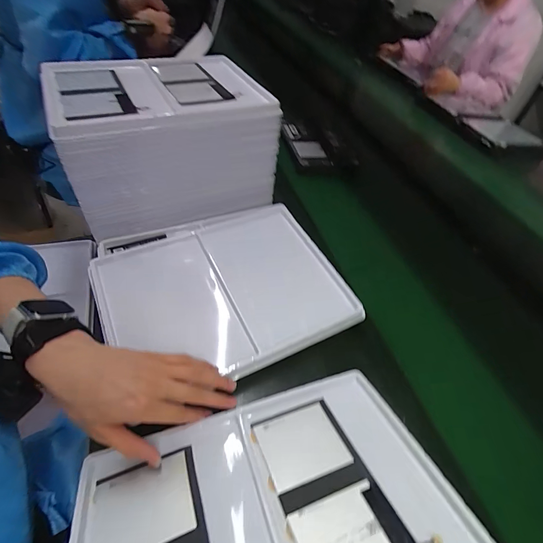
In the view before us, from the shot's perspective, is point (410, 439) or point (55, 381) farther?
point (410, 439)

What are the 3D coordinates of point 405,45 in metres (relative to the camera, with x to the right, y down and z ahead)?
(0.618, -1.043, 1.490)

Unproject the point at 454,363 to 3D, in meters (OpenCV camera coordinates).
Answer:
(0.278, 0.139, 0.491)

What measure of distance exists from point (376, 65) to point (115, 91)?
118.6 cm

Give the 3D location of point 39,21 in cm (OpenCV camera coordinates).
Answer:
(-42.7, -46.1, 59.5)

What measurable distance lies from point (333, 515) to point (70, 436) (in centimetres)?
36.0

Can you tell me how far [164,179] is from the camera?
0.513m

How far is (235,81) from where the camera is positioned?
571mm

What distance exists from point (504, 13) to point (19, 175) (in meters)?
1.869

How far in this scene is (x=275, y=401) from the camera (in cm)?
37.9

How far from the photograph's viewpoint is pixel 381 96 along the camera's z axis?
1259 mm

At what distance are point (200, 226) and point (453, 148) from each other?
0.929 meters

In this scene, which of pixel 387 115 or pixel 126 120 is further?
pixel 387 115

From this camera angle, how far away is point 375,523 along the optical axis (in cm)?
27.7

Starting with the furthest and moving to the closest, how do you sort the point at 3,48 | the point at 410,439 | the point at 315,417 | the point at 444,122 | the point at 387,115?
the point at 387,115
the point at 444,122
the point at 3,48
the point at 315,417
the point at 410,439

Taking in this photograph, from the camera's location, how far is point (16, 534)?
287 mm

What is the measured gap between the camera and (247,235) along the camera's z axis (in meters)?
0.526

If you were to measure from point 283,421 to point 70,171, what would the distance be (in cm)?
41.7

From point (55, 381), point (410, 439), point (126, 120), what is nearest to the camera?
point (55, 381)

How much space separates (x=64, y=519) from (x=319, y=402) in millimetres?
322

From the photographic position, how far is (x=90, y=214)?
1.585 feet

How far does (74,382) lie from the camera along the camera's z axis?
0.986ft

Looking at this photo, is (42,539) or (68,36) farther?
(68,36)
